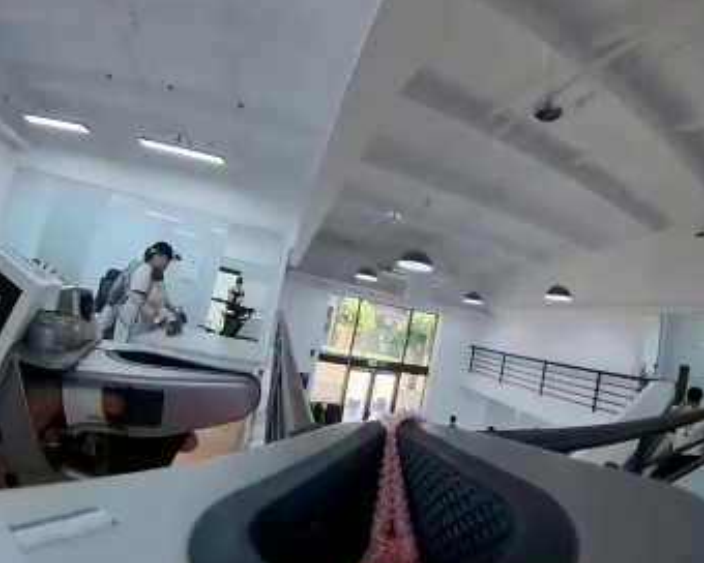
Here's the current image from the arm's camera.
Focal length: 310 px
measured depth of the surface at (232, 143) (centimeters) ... 503.0
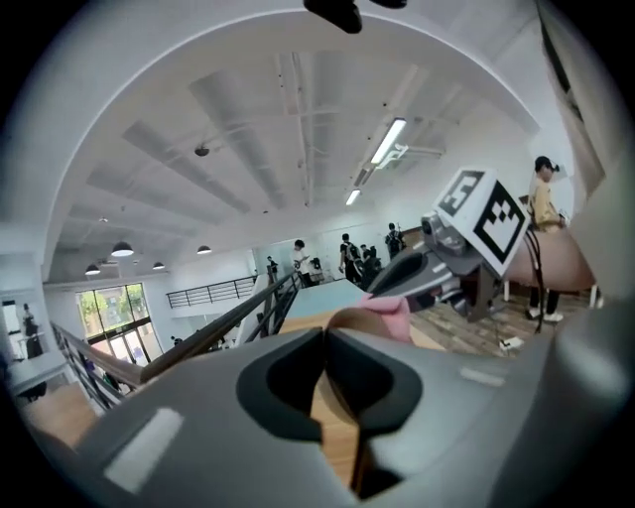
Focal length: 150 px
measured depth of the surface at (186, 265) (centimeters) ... 560.1
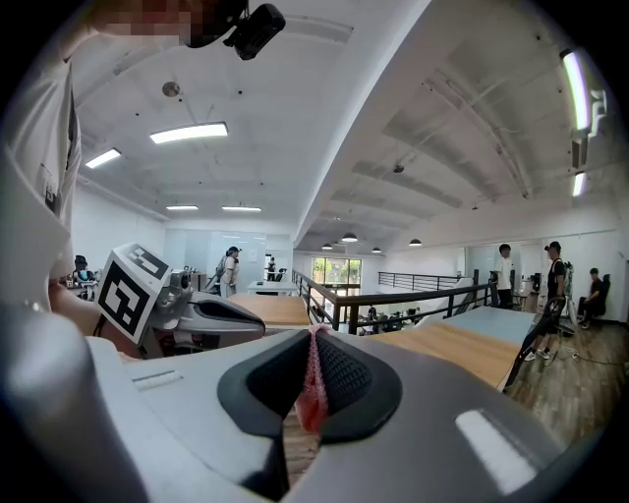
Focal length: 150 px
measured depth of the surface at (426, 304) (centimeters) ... 597.8
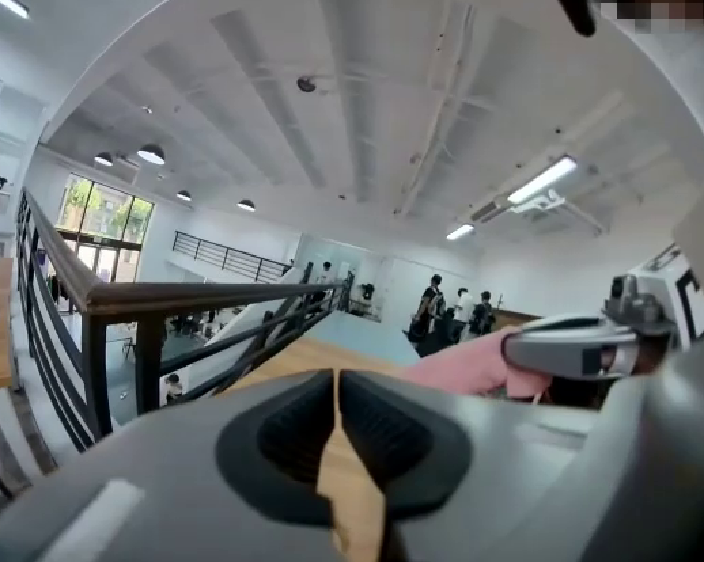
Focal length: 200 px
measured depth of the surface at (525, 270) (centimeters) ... 394.7
